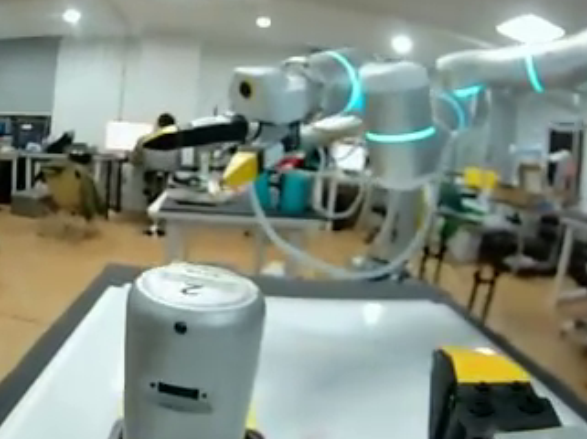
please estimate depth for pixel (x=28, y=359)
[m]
0.33

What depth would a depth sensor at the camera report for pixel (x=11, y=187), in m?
4.01

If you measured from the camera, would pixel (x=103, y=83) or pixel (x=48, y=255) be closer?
pixel (x=48, y=255)

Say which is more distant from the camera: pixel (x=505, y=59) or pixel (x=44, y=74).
pixel (x=44, y=74)

